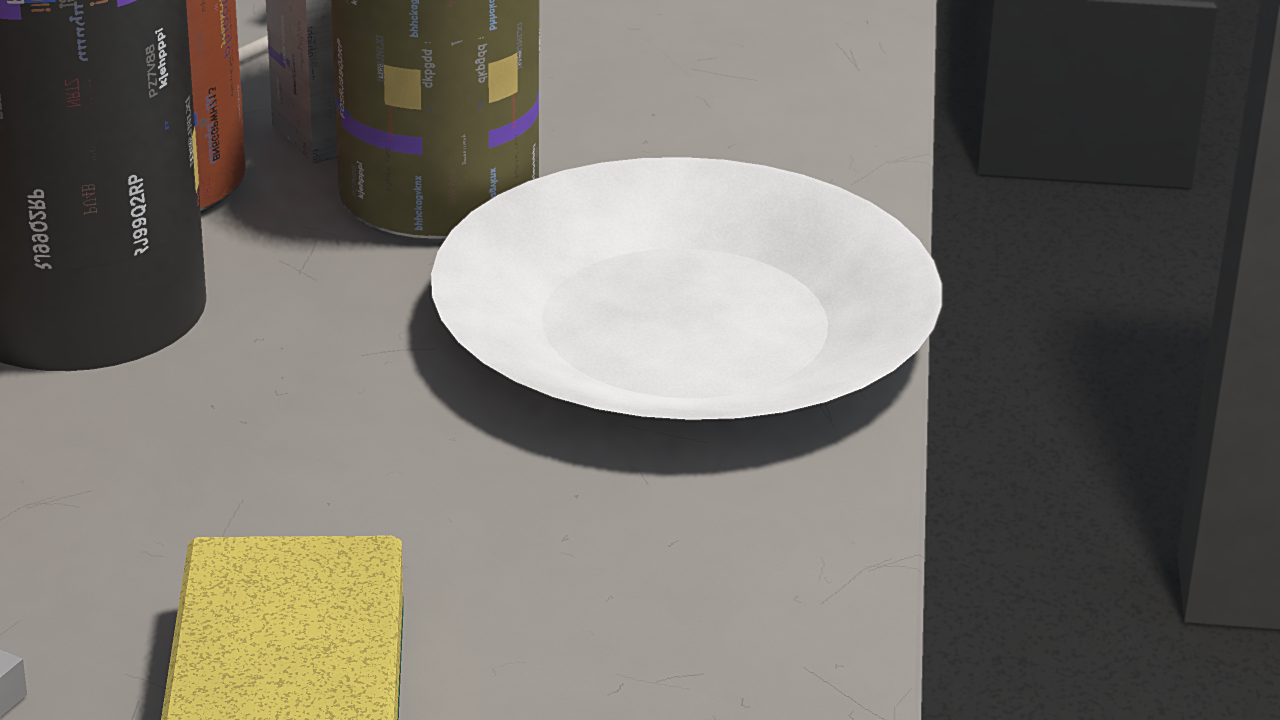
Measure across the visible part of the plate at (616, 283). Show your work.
True size ≈ 17.4 cm
Endpoints: (431, 273), (940, 303)
Size in pixels = sqrt((940 - 431)^2 + (303 - 273)^2) = 510 px
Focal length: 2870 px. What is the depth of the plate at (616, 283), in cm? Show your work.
Depth = focal length * true size / size in pixels = 2870 * 17.4 / 510 = 97.9 cm
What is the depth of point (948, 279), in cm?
287.5
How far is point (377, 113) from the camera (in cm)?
101.4
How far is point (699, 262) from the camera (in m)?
1.025
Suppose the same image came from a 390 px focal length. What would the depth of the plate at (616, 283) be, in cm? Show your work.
Depth = focal length * true size / size in pixels = 390 * 17.4 / 510 = 13.3 cm
